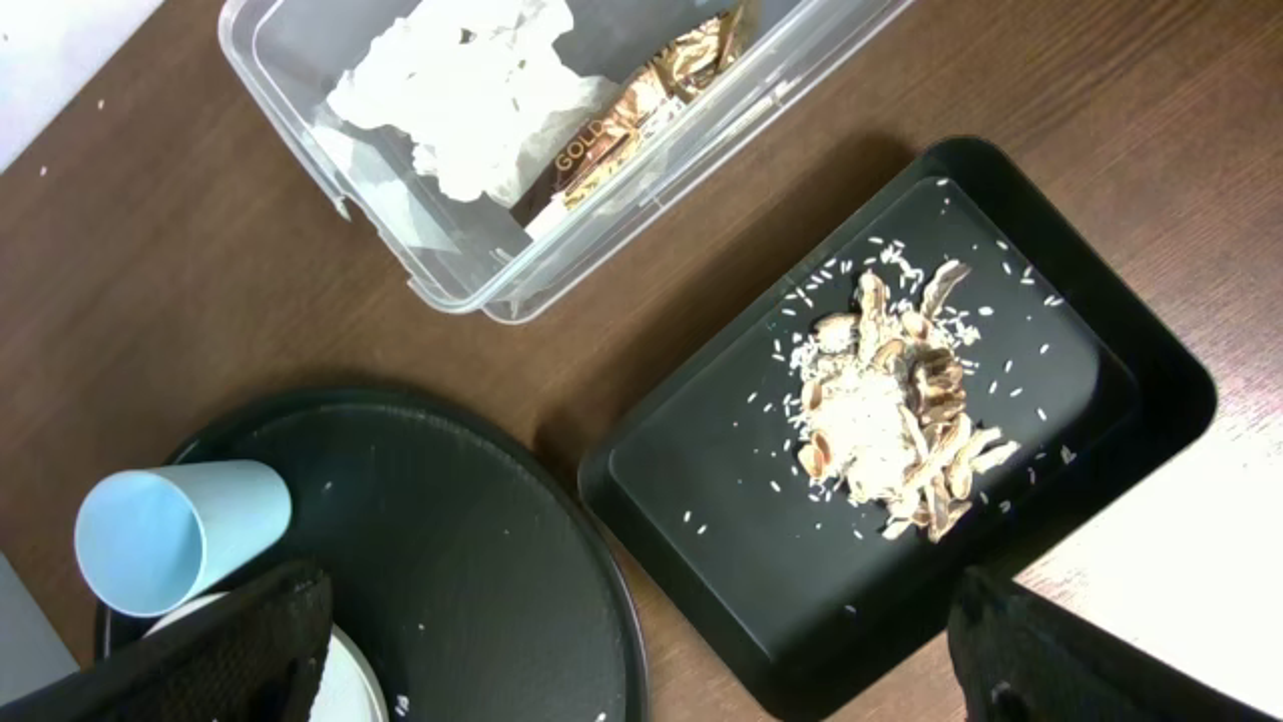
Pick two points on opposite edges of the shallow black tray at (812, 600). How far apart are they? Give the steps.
Actual size: about 27.8 cm
Edge pixels: (690, 619), (1100, 259)
Size in pixels = sqrt((1100 - 690)^2 + (619 - 259)^2) = 546 px
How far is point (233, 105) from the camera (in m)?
0.415
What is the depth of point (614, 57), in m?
0.364
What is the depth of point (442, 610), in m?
0.401
